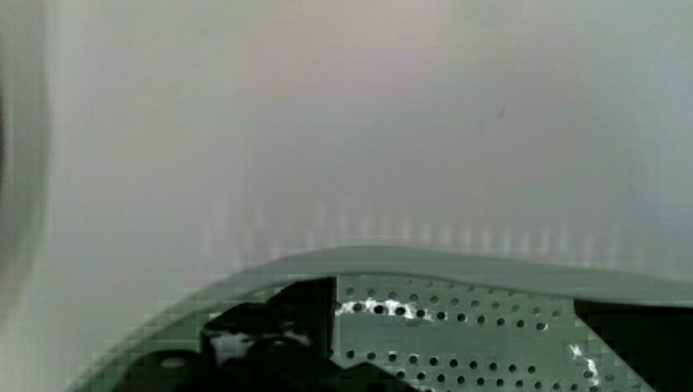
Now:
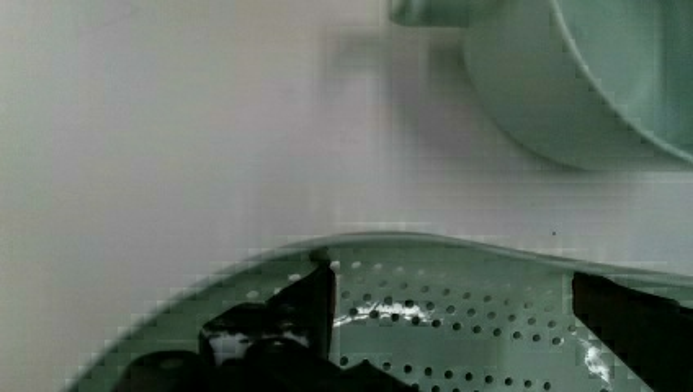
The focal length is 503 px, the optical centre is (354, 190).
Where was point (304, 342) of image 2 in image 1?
on the gripper
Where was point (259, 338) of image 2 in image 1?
on the gripper
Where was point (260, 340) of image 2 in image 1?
on the gripper
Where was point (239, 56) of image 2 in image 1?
out of view
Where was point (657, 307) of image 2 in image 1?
on the gripper
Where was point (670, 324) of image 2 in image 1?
on the gripper
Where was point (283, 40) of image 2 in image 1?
out of view
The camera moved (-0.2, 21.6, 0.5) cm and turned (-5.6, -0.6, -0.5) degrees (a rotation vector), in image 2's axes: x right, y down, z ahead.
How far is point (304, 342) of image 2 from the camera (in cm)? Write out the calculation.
Same point in image 1: it moves with the camera, so can't triangulate
Depth by eye ≈ 10.9 cm
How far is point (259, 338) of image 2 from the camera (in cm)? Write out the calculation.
Same point in image 1: it moves with the camera, so can't triangulate
Depth by eye ≈ 11.0 cm
